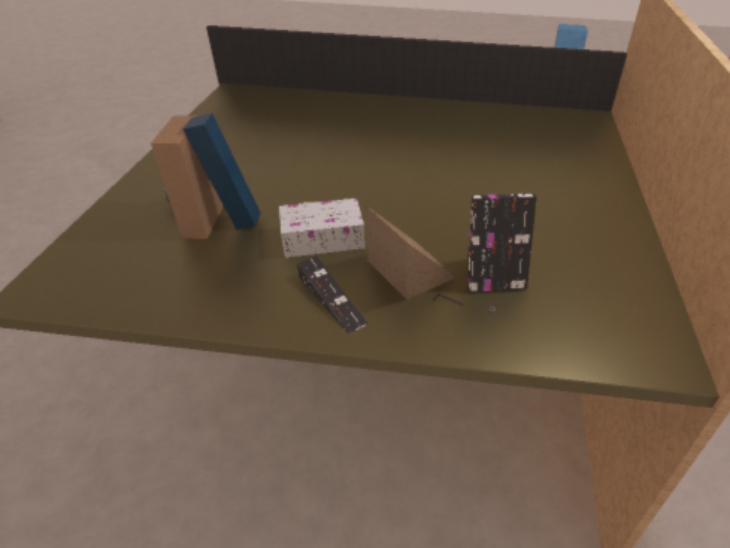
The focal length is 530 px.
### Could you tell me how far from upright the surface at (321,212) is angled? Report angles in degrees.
90

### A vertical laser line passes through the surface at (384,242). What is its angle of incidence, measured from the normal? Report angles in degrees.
90

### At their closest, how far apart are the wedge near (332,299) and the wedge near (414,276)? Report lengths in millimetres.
89

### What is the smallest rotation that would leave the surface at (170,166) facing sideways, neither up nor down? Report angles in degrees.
0

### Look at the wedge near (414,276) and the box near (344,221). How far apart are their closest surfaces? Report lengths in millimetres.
38

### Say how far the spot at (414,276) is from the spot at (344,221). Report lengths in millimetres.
201

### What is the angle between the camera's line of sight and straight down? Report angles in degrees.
50

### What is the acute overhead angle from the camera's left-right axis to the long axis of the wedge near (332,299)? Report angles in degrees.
58

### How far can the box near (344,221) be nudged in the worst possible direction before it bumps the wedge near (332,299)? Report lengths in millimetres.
48

